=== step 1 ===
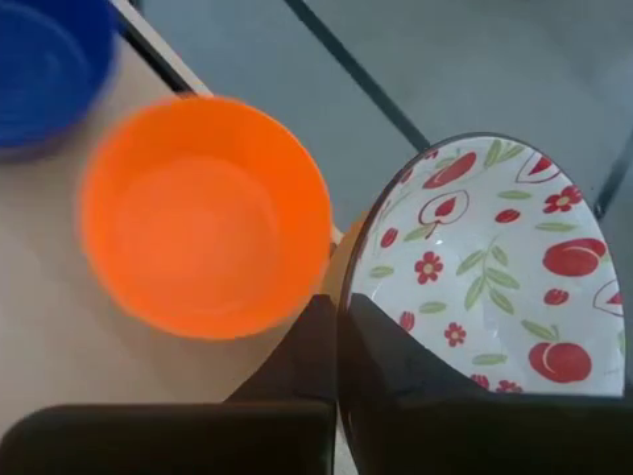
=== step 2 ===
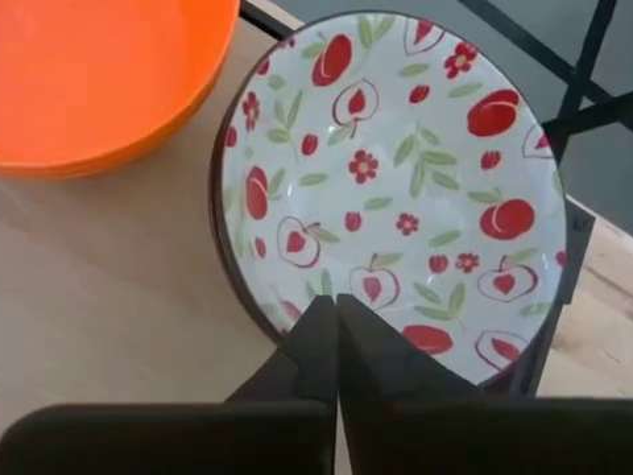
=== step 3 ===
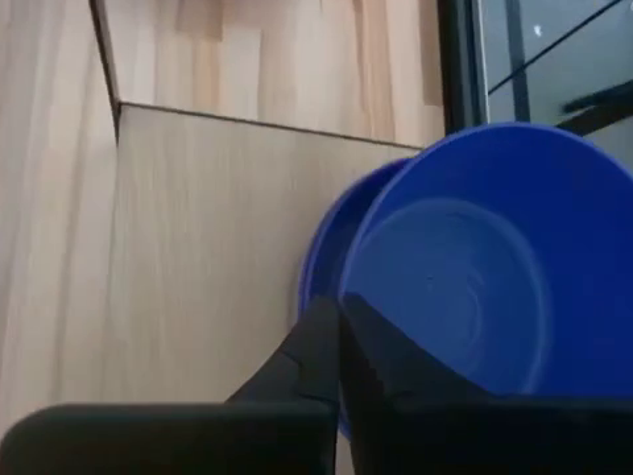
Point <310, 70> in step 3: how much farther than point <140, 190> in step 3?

93 mm

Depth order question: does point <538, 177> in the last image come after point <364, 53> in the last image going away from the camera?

nope

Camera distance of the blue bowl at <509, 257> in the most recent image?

168 mm

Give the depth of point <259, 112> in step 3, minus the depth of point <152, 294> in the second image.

78 mm

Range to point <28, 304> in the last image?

184 mm

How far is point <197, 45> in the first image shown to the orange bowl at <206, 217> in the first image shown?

1289 mm

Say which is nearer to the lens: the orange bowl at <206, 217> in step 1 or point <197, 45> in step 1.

the orange bowl at <206, 217> in step 1

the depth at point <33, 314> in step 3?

185 mm

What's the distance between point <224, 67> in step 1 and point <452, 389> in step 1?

1449 mm

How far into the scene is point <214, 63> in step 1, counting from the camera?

1348 mm

